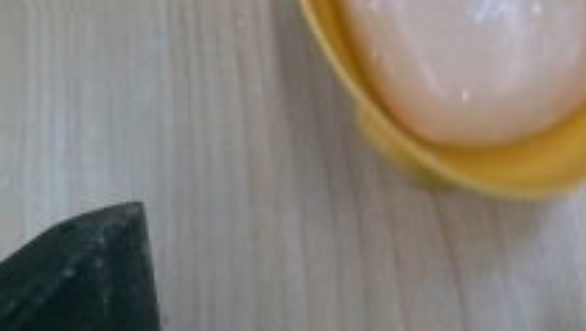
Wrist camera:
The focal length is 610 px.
Guess how far the surface at (360, 147) is from the lens. (Unit: millimeters) Digits only. 174
Tell me the distance from the viewpoint to the surface at (141, 127). (Unit: millimeters) Digits only. 190
Where along the depth axis is the surface at (180, 99), counting from the camera? (Unit: millimeters) Digits only. 190
